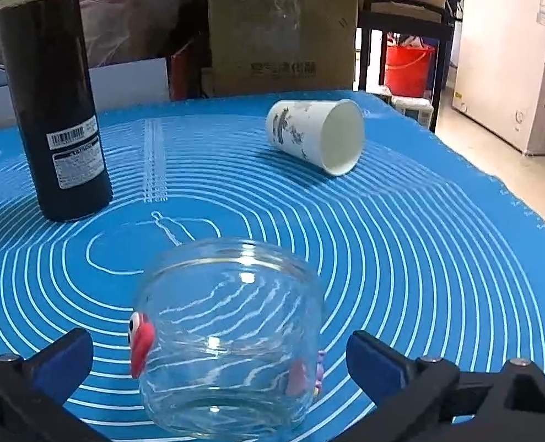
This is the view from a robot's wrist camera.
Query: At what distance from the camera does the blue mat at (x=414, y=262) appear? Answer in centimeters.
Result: 27.9cm
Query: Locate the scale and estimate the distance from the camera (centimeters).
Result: no scale in view
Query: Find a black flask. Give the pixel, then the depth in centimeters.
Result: (x=53, y=103), 26.5cm
